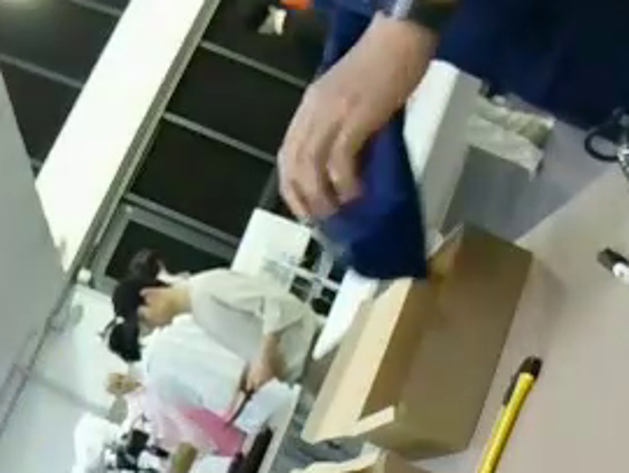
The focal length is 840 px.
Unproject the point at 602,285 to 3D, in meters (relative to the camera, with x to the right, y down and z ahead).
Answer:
(0.206, 0.029, 0.587)

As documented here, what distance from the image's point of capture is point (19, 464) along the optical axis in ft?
16.713

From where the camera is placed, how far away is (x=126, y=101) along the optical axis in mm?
4935

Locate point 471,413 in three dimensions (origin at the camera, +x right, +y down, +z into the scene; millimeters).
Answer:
(139, 149, 721)

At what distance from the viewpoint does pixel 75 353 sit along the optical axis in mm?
5159

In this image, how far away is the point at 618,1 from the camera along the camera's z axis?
28.20 inches

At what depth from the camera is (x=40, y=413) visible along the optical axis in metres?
5.124

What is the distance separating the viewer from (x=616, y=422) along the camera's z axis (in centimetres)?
48.9

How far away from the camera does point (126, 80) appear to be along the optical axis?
4915 millimetres

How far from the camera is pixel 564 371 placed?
581 millimetres

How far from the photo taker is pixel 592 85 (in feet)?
2.594
